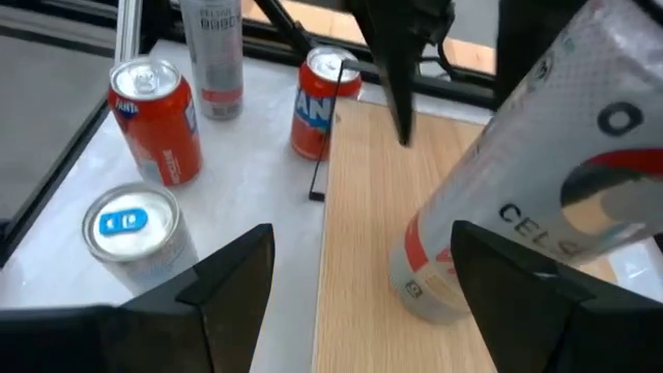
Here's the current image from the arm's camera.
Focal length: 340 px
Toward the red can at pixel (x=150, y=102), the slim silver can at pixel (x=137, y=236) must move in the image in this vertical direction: up.
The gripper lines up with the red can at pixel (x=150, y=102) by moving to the left.
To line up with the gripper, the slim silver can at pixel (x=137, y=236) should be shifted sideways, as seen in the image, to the right.
